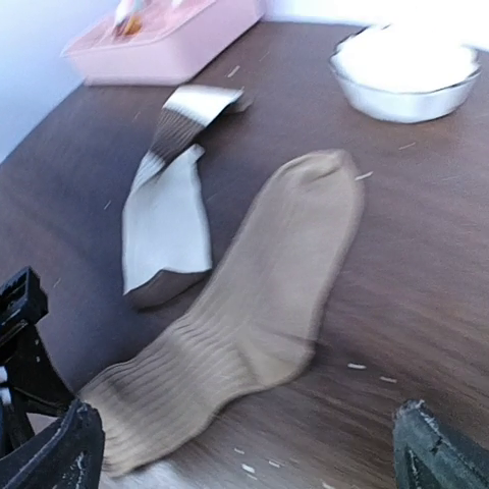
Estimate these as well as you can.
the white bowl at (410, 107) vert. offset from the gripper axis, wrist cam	9.0 cm up
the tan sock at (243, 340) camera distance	22.3 cm
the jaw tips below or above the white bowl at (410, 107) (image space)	below
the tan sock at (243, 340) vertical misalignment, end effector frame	6.2 cm down
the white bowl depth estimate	26.2 cm
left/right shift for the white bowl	14.5 cm to the right
